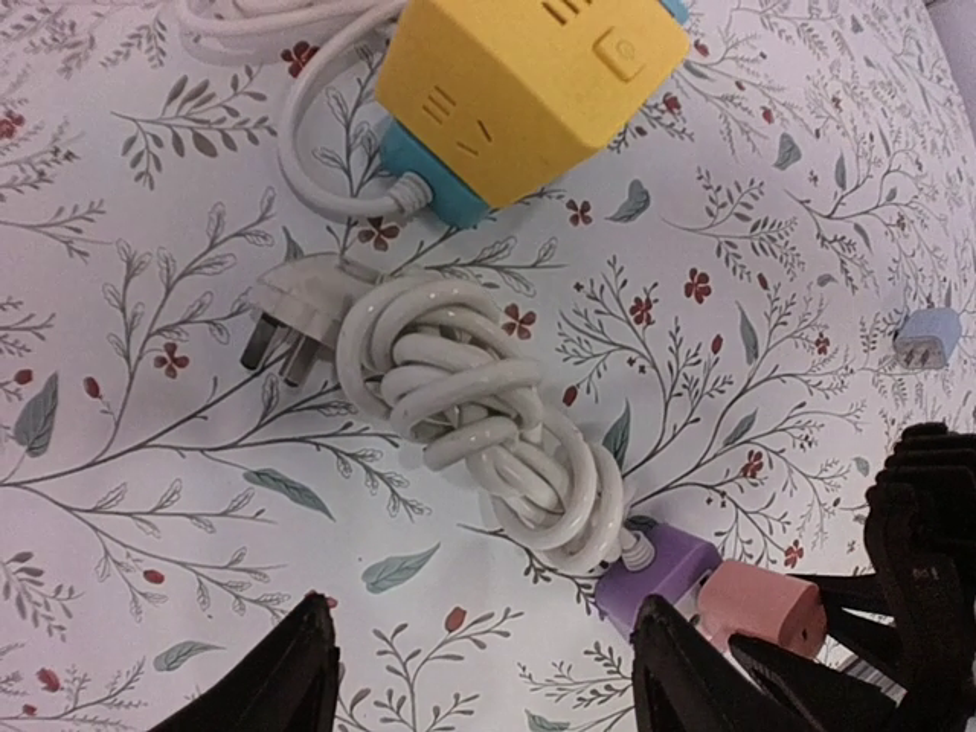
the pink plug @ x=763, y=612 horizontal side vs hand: right
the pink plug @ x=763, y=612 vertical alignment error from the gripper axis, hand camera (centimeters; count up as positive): -5.7
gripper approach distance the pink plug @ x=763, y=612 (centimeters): 3.7
